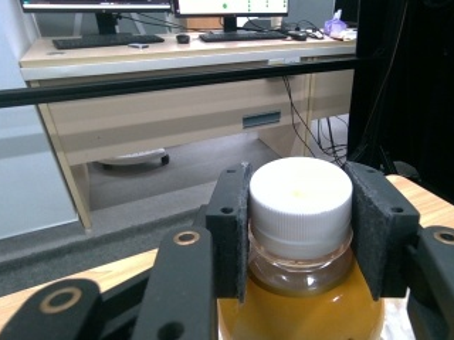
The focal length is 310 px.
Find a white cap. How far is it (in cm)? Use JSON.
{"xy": [301, 187], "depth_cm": 9.1}
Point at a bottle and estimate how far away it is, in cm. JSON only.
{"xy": [308, 298], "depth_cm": 8.7}
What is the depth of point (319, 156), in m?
1.925
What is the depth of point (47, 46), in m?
1.253
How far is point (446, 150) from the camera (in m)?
1.404
